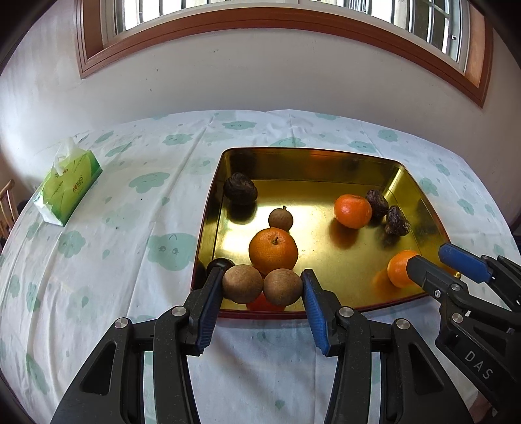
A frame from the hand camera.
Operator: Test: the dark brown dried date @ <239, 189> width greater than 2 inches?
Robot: nope
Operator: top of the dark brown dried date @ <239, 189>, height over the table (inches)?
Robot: The top of the dark brown dried date @ <239, 189> is 1.2 inches above the table.
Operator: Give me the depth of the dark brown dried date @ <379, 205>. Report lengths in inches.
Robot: From where the picture was taken, the dark brown dried date @ <379, 205> is about 8.0 inches away.
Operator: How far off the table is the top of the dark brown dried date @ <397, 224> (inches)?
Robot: The top of the dark brown dried date @ <397, 224> is 1.2 inches above the table.
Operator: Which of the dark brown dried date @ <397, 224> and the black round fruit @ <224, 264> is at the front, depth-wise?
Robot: In this photo, of the dark brown dried date @ <397, 224> and the black round fruit @ <224, 264>, the one closer to the camera is the black round fruit.
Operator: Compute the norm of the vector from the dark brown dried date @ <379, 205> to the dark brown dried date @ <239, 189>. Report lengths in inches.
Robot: From the dark brown dried date @ <379, 205> to the dark brown dried date @ <239, 189> it is 6.3 inches.
